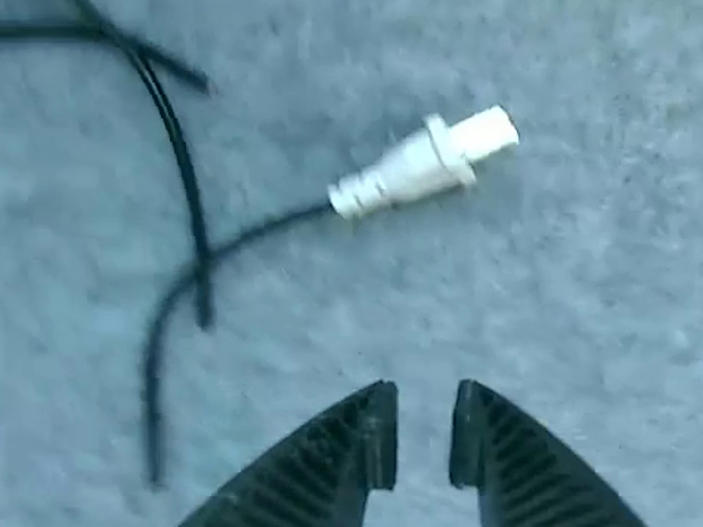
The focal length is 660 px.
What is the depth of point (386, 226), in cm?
20.0
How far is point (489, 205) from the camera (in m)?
0.196
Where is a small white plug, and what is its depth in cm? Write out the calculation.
Location: (430, 163)
Endpoints: (337, 182), (516, 131)
Apparent span = √((516 − 337)² + (182 − 131)²) = 186 px
True span ≈ 5.5 cm
Distance = focal length × true span ÷ apparent span = 660 × 5.5 ÷ 186 = 19.5 cm
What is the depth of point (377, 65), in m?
0.189
